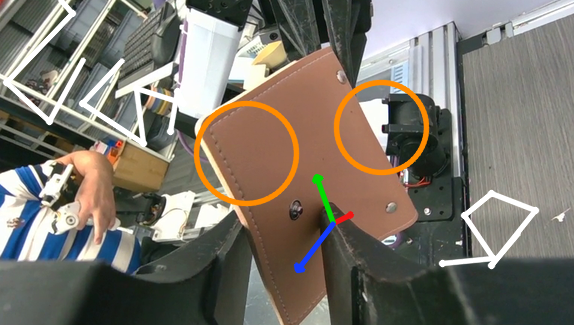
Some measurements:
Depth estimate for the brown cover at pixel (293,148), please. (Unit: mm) 133
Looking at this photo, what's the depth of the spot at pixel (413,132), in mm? 414
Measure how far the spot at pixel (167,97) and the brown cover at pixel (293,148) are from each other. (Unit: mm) 3565
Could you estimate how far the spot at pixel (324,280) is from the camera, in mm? 141
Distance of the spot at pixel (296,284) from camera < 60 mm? nope
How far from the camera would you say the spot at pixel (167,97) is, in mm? 3403
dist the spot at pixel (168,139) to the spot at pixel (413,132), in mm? 3785
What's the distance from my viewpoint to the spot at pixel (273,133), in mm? 129
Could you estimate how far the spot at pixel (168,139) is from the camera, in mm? 3854
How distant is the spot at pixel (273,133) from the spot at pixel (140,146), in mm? 3736
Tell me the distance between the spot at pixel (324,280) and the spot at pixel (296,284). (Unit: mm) 15
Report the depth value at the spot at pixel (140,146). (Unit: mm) 3512
